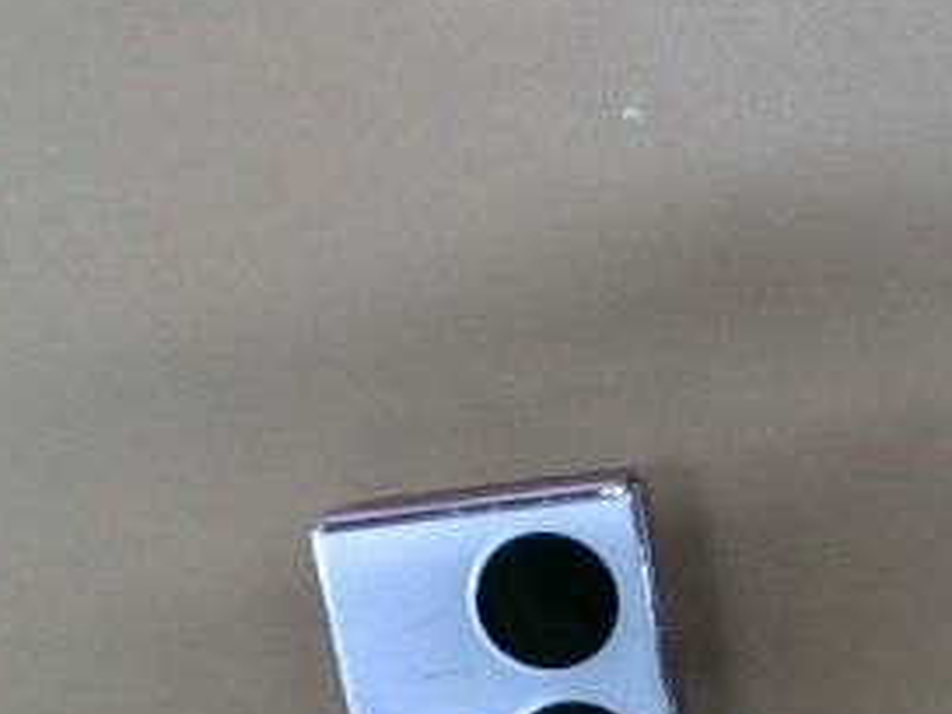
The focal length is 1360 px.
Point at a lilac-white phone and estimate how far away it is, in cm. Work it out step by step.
Location: (502, 670)
Edges: (347, 699), (662, 649)
Size in the image = sqrt((662 - 347)^2 + (699 - 649)^2) = 319 px
Actual size ≈ 7.3 cm
Depth = focal length * actual size / size in the image = 1360 * 7.3 / 319 = 31.1 cm
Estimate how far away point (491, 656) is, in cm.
30.1
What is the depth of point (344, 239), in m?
0.304
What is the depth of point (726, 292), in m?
0.295
